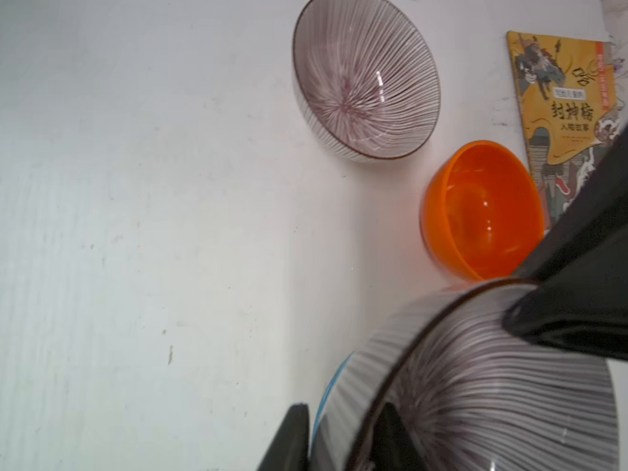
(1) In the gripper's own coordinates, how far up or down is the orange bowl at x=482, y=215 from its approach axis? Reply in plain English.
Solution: The TCP, moving up or down in the gripper's own frame to center on the orange bowl at x=482, y=215, needs to go 0.024 m down.
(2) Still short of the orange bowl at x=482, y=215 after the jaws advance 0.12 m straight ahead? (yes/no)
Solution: yes
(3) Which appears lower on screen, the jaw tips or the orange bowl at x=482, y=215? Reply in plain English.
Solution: The jaw tips are lower in the image.
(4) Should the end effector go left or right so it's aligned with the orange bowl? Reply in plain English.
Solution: The side of the gripper that the orange bowl is on is the right.
